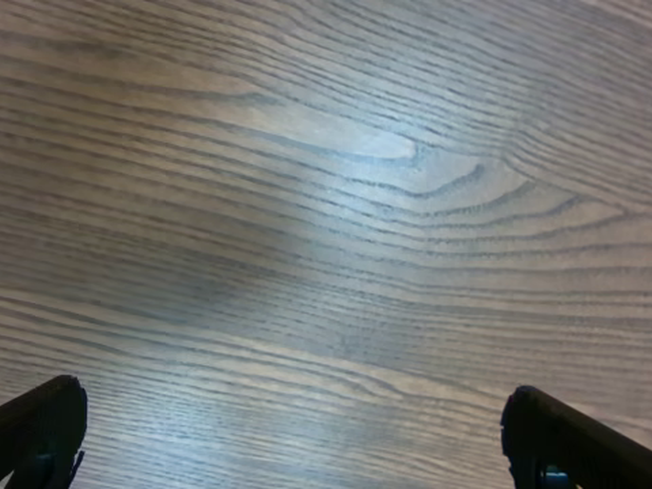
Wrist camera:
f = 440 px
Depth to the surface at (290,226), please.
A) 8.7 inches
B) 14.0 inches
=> A
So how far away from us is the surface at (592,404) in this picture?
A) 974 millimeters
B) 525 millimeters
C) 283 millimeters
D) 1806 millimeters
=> C
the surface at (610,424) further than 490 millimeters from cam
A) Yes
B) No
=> B
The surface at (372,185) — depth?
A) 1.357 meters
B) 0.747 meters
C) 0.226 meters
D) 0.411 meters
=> C
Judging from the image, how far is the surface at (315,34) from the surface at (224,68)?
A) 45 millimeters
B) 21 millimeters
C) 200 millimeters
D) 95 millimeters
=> A
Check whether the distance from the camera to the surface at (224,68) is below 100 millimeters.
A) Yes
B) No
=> B
